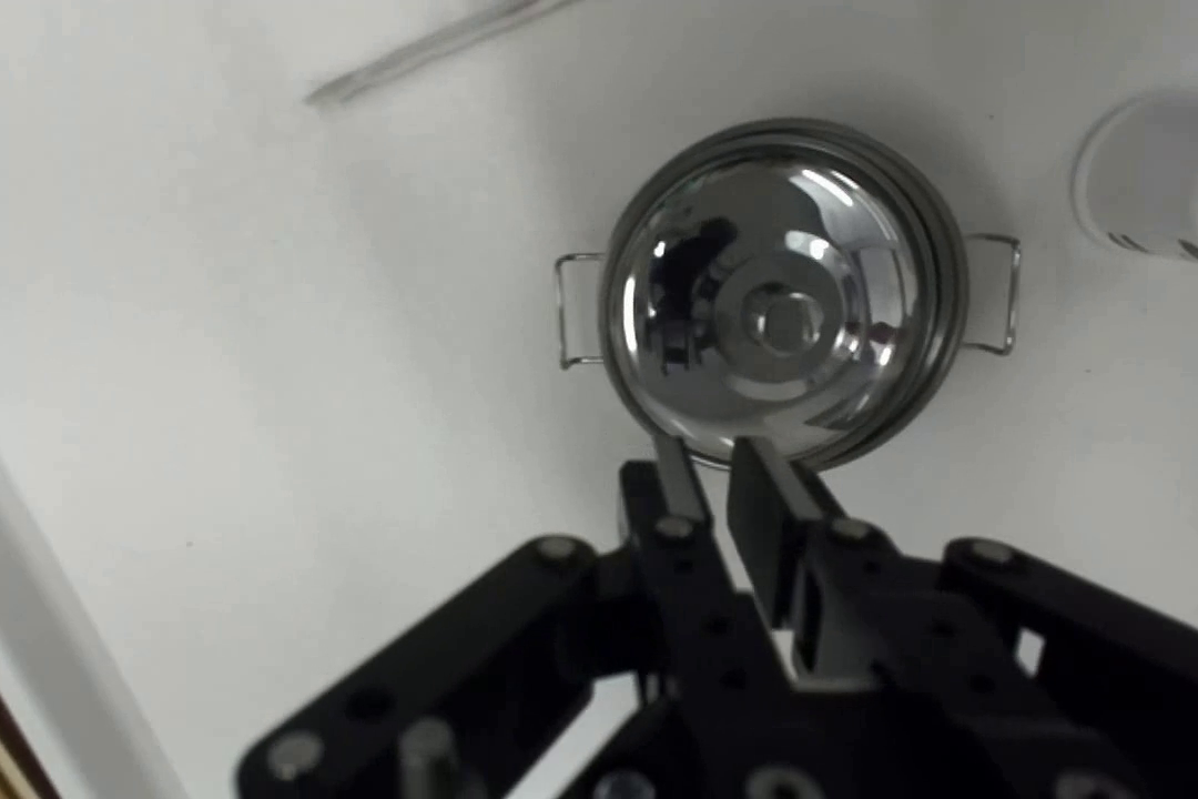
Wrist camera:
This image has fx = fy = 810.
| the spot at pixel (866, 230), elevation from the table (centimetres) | 4 |
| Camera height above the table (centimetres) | 26 |
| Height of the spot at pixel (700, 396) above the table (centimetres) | 5 |
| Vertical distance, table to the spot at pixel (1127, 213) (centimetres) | 2 |
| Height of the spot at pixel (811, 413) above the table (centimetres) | 5 |
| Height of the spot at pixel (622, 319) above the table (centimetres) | 4 |
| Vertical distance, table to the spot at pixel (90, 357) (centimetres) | 0 |
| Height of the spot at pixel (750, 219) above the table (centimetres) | 4 |
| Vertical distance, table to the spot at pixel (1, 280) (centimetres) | 0 |
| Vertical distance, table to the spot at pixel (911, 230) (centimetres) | 4 |
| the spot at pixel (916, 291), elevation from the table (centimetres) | 5 |
